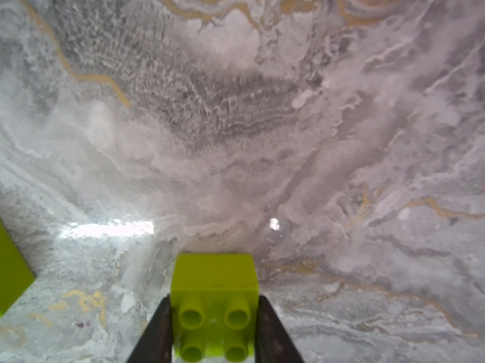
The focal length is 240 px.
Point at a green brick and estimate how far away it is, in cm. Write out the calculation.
Pixel: (214, 283)
Edge pixels: (172, 308), (257, 308)
Span in the image = 257 - 172 = 85 px
True span: about 3.1 cm
Distance from the camera = focal length * true span / span in the image = 240 * 3.1 / 85 = 8.8 cm
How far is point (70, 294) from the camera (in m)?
0.109
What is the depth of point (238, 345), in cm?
8.6
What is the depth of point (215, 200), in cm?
9.5
